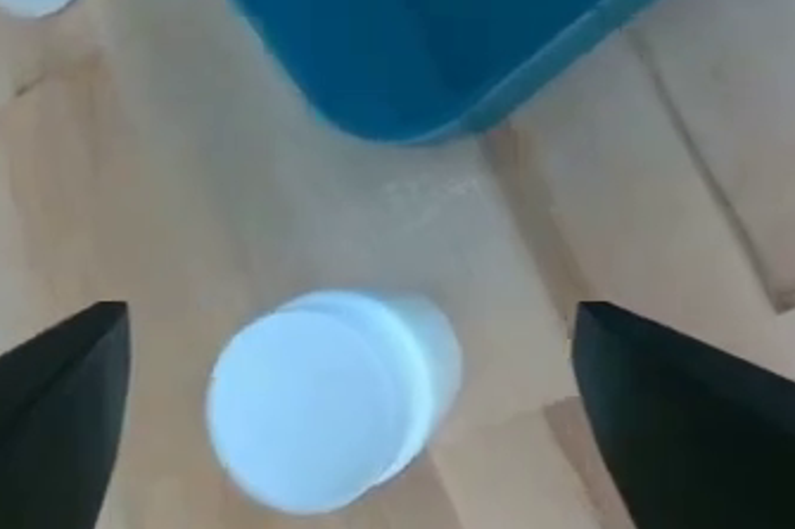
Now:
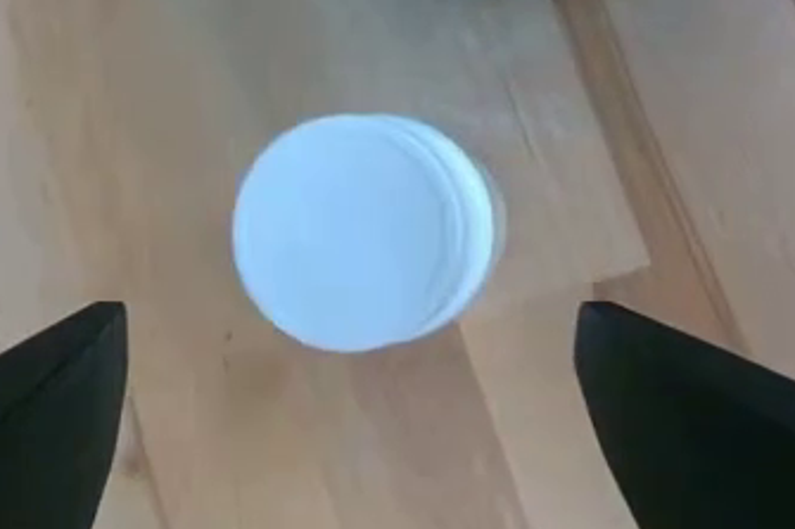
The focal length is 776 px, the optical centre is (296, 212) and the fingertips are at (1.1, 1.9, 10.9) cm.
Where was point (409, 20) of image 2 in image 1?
[356, 187]
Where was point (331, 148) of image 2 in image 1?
[289, 340]
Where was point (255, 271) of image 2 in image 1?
[231, 448]
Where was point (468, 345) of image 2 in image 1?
[438, 464]
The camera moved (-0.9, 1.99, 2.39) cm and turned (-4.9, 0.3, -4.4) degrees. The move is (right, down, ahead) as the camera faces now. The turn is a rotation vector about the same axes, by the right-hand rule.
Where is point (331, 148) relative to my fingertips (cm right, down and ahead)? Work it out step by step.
Same point in image 1: (289, 340)
Lens distortion: small
Corrected for the turn = (289, 340) rotated by (4.9, -0.3, 4.4) degrees = (278, 272)
Shift in y = 272 − 148 = 124 px
Pixels from centre = 272 − 212 = 60 px
Depth = (focal length × move down − pixels from centre × move ahead) / shift = (776 × 1.99 − 60 × 2.39) / 124 = (1544.24 − 143.4) / 124 = 1400.84 / 124 = 11.3 cm
Right of the camera = (x − centre x) × depth / focal length = (331 − 296) × 11.3 / 776 = 0.5 cm
Down from the camera = (y − centre y) × depth / focal length = (148 − 212) × 11.3 / 776 = -0.9 cm
From the fingertips = (right, down, depth) − fingertips = (0.5, -0.9, 11.3) − (1.1, 1.9, 10.9) = (-0.6, -2.8, 0.4) cm
Between the fingers? no
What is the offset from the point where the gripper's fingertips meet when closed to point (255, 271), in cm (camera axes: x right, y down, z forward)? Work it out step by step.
Same point in image 1: (231, 448)
Lens distortion: small
Corrected for the turn = (231, 448) rotated by (4.9, -0.3, 4.4) degrees = (213, 372)
Shift in y = 372 − 271 = 101 px
Pixels from centre = 372 − 212 = 160 px
Depth = (focal length × move down − pixels from centre × move ahead) / shift = (776 × 1.99 − 160 × 2.39) / 101 = (1544.24 − 382.4) / 101 = 1161.84 / 101 = 11.5 cm
Right of the camera = (x − centre x) × depth / focal length = (255 − 296) × 11.5 / 776 = -0.6 cm
Down from the camera = (y − centre y) × depth / focal length = (271 − 212) × 11.5 / 776 = 0.9 cm
From the fingertips = (right, down, depth) − fingertips = (-0.6, 0.9, 11.5) − (1.1, 1.9, 10.9) = (-1.7, -1.0, 0.6) cm
Between the fingers? maybe
